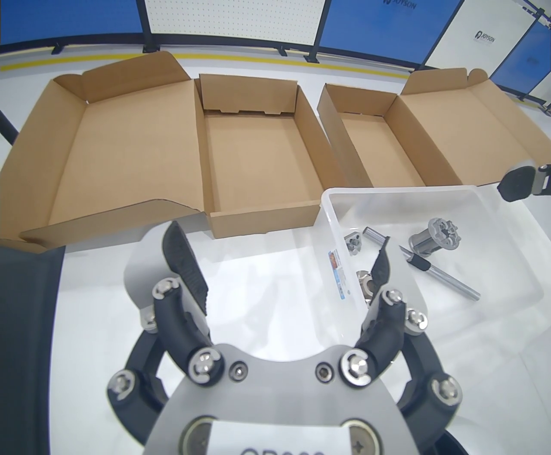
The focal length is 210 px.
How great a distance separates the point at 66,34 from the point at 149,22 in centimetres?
54.0

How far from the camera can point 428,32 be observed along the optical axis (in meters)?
1.762

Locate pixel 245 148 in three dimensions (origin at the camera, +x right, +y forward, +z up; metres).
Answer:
(-0.052, 0.403, 0.159)

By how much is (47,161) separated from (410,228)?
614 mm

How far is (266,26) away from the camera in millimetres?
1477

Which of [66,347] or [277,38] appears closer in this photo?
[66,347]

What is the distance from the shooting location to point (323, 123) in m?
0.494

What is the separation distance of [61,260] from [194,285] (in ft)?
0.997

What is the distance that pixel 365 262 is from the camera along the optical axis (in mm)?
335

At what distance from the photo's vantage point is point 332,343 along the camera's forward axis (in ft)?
0.867

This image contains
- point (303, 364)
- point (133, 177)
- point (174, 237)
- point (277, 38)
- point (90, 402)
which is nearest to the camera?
point (303, 364)

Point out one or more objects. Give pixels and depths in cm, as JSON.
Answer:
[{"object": "bin", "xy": [327, 198], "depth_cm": 26.2}, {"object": "shaft", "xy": [452, 281], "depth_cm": 33.3}]

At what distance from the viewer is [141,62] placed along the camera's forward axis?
33.2 centimetres

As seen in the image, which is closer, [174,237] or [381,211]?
[174,237]

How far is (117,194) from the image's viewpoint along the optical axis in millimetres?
276

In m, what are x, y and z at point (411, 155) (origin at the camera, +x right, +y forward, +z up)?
(0.334, 0.479, 0.175)

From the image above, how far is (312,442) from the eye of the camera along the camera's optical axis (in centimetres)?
4.6

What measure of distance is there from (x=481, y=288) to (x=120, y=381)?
0.515m
